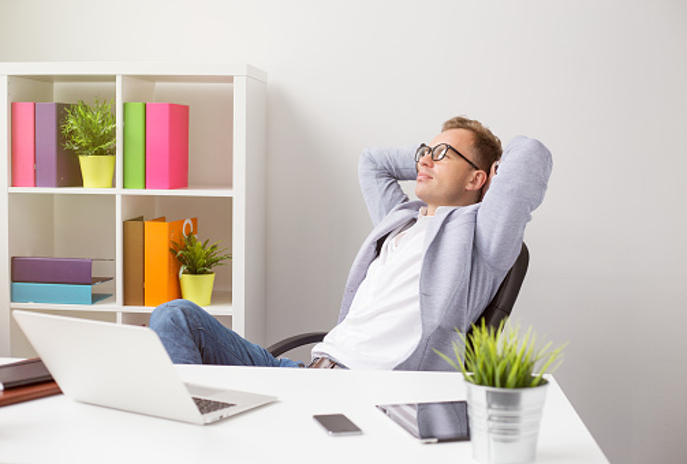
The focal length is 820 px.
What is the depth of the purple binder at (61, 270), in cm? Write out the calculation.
Edges: (10, 274), (111, 277)
Real size ~ 38.2 cm
Size in the image = sqrt((111 - 10)**2 + (277 - 274)**2) = 101 px
Distance = focal length * real size / size in the image = 820 * 38.2 / 101 = 310.1 cm
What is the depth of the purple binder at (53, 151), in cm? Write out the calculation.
Edges: (56, 102), (59, 187)
Real size ~ 31.7 cm
Size in the image = sqrt((59 - 56)**2 + (187 - 102)**2) = 85 px
Distance = focal length * real size / size in the image = 820 * 31.7 / 85 = 305.8 cm
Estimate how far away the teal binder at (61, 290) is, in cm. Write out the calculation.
Edges: (10, 299), (111, 294)
Real size ~ 38.1 cm
Size in the image = sqrt((111 - 10)**2 + (299 - 294)**2) = 101 px
Distance = focal length * real size / size in the image = 820 * 38.1 / 101 = 309.3 cm
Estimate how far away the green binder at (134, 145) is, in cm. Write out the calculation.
Edges: (134, 102), (134, 189)
Real size ~ 32.1 cm
Size in the image = 189 - 102 = 87 px
Distance = focal length * real size / size in the image = 820 * 32.1 / 87 = 302.6 cm
